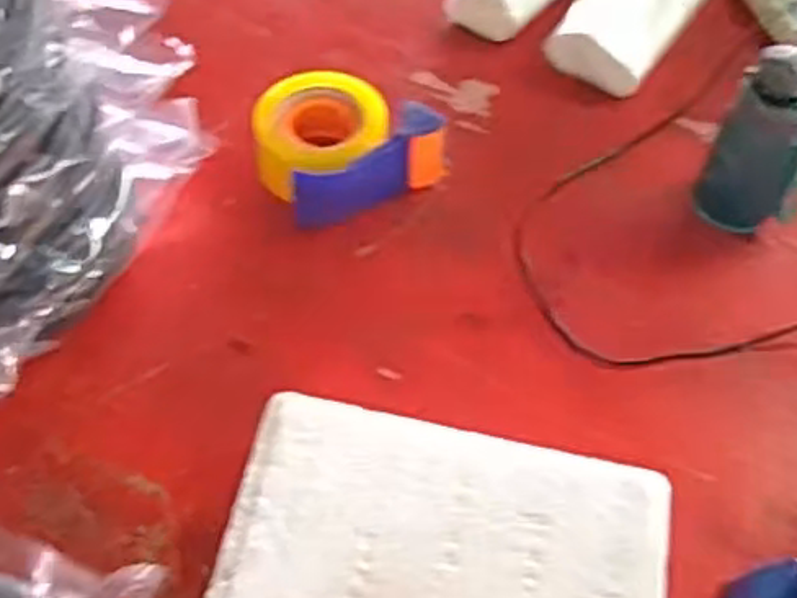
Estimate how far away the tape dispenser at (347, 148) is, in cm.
92.9
